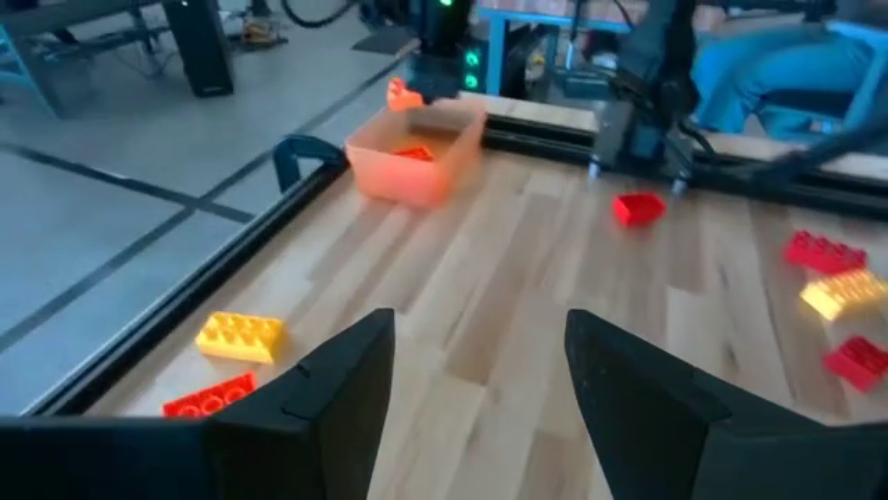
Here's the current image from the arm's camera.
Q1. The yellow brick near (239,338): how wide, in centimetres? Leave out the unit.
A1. 3.5

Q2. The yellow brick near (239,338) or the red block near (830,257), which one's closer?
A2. yellow brick

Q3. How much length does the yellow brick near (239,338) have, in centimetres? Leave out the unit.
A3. 6.8

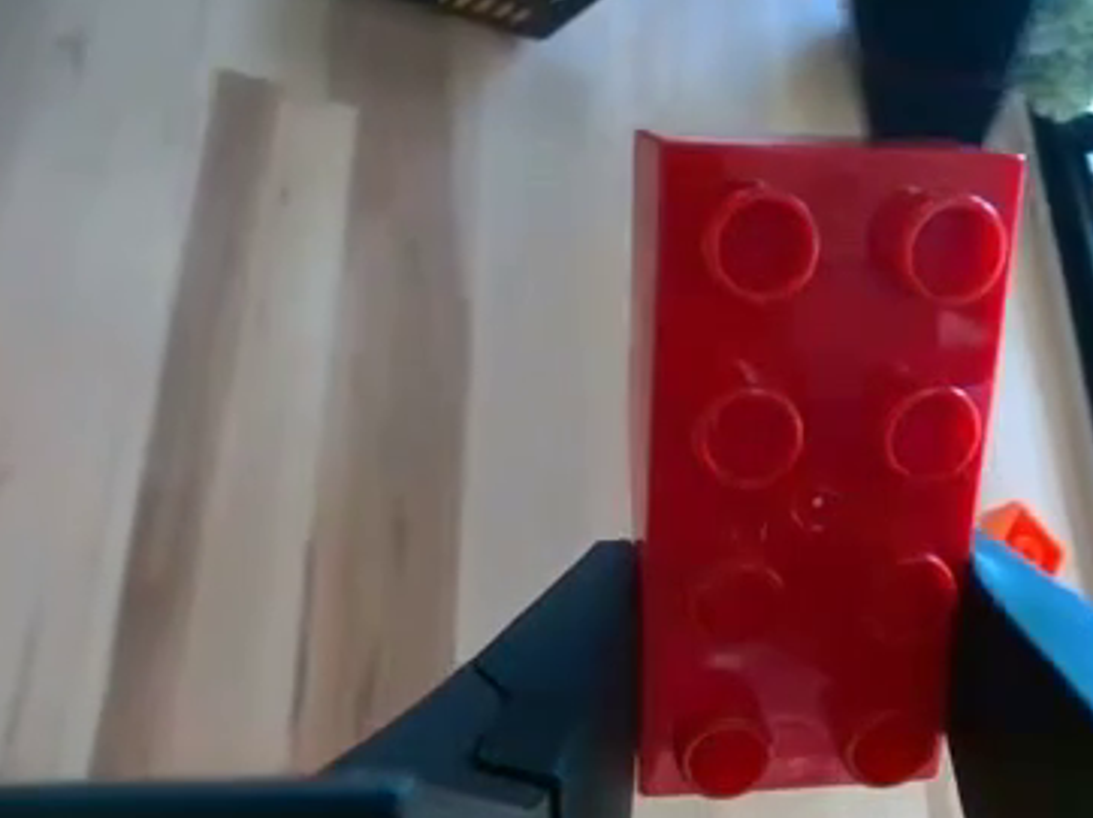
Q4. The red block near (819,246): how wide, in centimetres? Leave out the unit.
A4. 2.9

